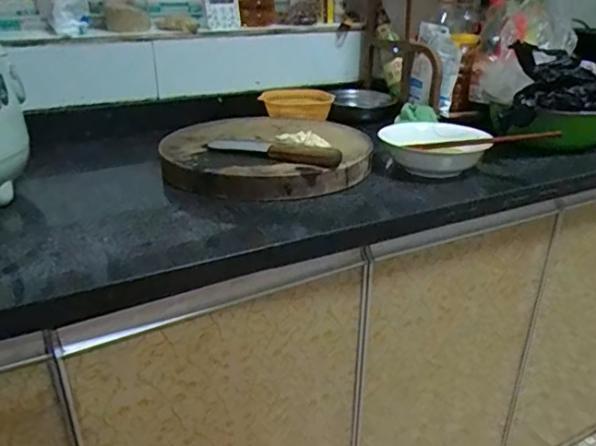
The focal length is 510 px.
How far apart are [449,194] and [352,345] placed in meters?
0.260

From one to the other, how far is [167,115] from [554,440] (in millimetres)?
1152

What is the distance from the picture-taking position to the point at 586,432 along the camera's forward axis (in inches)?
50.00

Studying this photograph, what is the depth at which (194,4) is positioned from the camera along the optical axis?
0.982 m

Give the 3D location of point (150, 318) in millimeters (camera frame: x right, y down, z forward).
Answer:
(-163, 106, 570)

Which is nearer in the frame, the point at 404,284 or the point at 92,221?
the point at 92,221

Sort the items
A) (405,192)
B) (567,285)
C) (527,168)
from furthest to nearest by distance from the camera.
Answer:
(567,285) > (527,168) > (405,192)

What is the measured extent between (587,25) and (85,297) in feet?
3.924

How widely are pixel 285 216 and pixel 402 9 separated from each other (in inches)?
23.08

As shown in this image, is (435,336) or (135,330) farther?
(435,336)

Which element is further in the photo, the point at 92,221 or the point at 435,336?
the point at 435,336

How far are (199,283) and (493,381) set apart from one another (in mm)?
676

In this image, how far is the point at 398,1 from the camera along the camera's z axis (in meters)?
1.017

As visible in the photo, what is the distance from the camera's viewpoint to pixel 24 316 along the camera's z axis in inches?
19.45

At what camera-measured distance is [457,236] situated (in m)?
0.752

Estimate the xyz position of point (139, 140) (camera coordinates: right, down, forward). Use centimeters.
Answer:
(-30.4, -15.9, 99.0)

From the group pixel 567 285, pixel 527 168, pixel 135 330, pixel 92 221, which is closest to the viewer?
pixel 135 330

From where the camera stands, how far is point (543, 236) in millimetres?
864

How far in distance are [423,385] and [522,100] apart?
494 mm

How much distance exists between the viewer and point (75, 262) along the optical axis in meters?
0.569

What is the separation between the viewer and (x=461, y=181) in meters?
0.742

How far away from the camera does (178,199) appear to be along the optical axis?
70.4cm

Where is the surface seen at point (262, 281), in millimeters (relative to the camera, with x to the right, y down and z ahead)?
(-43, 70, 616)
